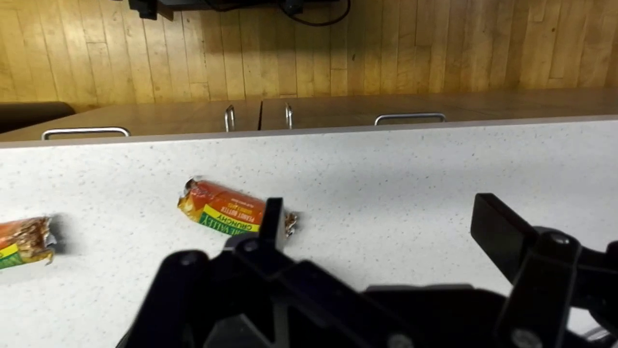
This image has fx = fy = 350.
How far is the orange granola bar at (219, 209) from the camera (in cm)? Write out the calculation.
Actual span ≈ 4.2 cm
Edge pixels: (213, 228), (228, 189)
Span in pixels = √((228 − 213)² + (228 − 189)²) = 42 px
Distance from the camera = focal length × actual span ÷ span in pixels = 350 × 4.2 ÷ 42 = 35.0 cm
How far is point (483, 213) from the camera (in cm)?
15.1
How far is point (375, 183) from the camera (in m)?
0.394
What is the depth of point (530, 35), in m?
1.256
